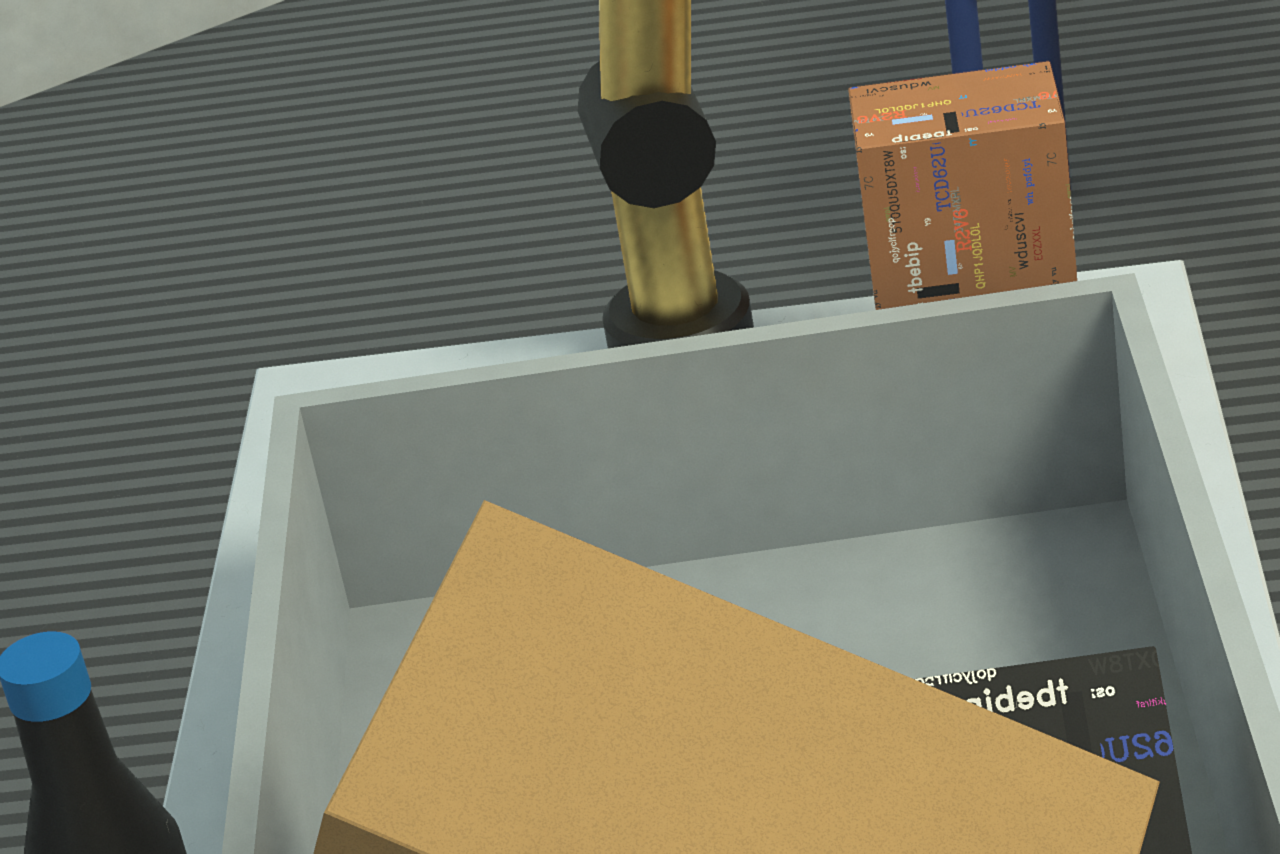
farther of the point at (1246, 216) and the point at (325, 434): The point at (1246, 216)
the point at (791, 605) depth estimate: 4.7ft
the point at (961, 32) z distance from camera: 9.1ft
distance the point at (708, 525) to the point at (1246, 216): 6.0ft
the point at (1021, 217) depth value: 4.8ft
